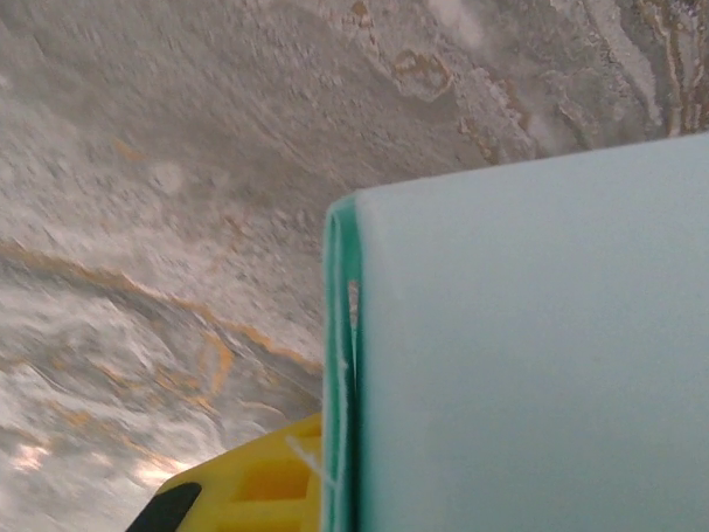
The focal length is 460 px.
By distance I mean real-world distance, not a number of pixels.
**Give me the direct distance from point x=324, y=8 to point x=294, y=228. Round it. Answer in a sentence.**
The straight-line distance between point x=324, y=8 and point x=294, y=228 is 0.07 meters.

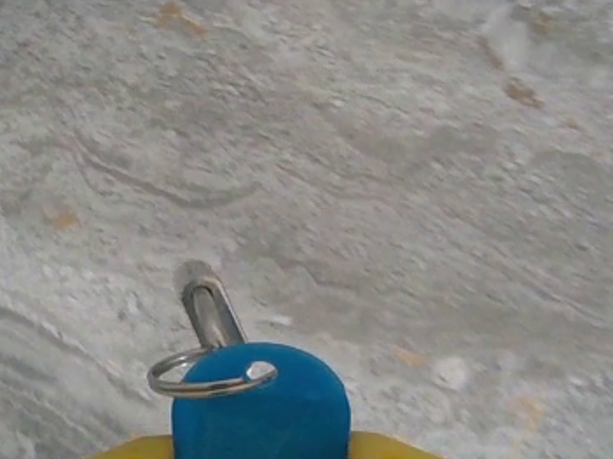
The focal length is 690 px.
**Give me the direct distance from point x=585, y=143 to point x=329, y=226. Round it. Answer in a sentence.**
The straight-line distance between point x=585, y=143 and point x=329, y=226 is 0.08 meters.

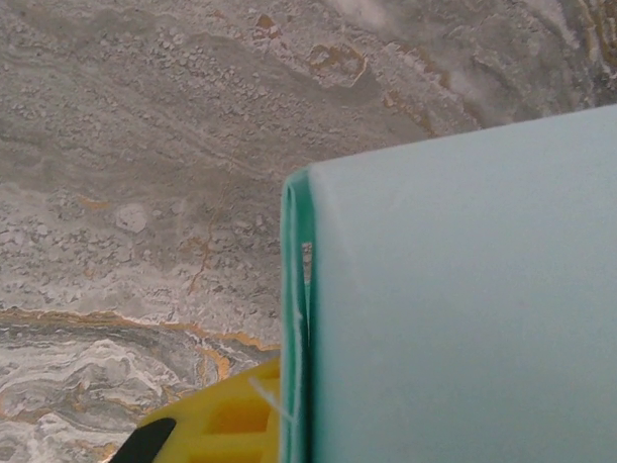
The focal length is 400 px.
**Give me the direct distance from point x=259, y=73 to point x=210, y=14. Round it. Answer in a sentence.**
The straight-line distance between point x=259, y=73 and point x=210, y=14 is 0.03 meters.

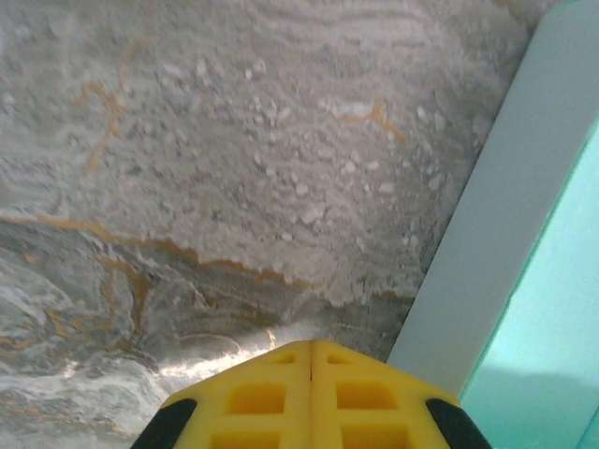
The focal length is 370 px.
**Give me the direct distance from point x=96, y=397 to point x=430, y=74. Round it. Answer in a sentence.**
The straight-line distance between point x=96, y=397 and point x=430, y=74 is 0.13 meters.

